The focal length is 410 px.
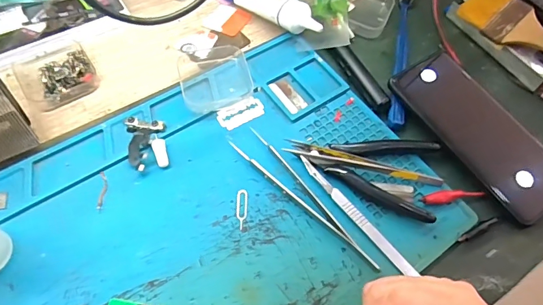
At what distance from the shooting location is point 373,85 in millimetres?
380

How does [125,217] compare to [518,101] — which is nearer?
[125,217]

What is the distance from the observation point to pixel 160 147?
0.339m

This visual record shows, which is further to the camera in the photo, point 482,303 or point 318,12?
point 318,12

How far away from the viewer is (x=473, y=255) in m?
0.315

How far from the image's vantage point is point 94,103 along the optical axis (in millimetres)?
369

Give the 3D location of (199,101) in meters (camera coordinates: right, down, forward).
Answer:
(-0.064, -0.046, 0.365)

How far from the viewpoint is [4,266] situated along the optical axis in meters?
0.288

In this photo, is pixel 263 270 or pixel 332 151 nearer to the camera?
pixel 263 270

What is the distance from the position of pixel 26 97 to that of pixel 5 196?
9.6 cm

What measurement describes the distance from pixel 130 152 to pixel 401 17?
1.025ft

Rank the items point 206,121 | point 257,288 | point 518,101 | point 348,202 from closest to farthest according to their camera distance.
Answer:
point 257,288 → point 348,202 → point 206,121 → point 518,101

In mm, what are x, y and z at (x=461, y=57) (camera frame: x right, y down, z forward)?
(200, -100, 430)

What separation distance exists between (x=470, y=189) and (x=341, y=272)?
0.446ft

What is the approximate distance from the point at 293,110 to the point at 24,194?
9.02 inches

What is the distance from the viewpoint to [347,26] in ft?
1.326

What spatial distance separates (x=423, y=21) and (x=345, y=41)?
0.107 m

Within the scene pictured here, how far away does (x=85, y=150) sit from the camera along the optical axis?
336 millimetres

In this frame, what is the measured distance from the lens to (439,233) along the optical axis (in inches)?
12.54

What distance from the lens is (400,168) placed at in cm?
34.8

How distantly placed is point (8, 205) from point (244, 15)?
0.925 feet

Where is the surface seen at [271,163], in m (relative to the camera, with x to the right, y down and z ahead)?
(0.000, 0.009, 0.340)

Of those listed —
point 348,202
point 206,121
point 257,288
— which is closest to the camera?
point 257,288
